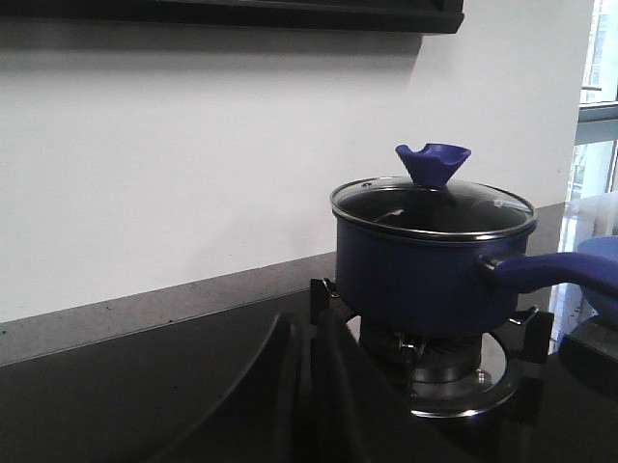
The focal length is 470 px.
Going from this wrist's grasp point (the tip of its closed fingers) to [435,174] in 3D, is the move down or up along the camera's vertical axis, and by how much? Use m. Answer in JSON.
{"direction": "up", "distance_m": 0.063}

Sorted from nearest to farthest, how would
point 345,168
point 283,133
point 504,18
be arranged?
point 283,133, point 345,168, point 504,18

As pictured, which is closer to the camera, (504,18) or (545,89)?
(504,18)

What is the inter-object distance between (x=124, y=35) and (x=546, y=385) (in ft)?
1.70

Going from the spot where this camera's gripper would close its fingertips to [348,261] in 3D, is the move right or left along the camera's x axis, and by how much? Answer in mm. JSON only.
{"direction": "right", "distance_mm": 31}

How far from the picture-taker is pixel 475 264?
33.1 centimetres

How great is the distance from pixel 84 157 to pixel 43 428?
266 mm

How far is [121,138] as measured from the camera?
522 millimetres

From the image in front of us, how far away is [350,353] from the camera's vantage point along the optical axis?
0.09 meters

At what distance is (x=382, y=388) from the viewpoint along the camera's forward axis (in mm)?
81

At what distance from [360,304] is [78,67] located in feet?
1.20

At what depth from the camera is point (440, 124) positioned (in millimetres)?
738

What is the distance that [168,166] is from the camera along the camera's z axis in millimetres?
557

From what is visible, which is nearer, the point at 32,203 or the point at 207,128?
the point at 32,203

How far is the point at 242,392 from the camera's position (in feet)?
0.25

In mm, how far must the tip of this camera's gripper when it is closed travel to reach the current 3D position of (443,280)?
238

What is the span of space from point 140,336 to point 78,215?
0.491 ft

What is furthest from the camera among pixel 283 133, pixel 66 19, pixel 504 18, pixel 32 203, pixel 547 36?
pixel 547 36

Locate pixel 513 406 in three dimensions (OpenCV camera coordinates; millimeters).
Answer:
(161, 154, 380)

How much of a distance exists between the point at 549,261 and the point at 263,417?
26.6 centimetres

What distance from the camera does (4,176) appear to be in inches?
18.82

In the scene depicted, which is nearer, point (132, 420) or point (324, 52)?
point (132, 420)

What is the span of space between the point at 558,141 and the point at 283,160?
21.78 inches

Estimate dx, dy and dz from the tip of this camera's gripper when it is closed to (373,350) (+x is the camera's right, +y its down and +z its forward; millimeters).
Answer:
(54, 83, 284)

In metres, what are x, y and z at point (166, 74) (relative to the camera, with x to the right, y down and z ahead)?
(-0.158, -0.152, 0.530)

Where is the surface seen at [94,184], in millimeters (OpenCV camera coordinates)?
(-234, -30, 521)

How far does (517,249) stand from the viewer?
0.34 meters
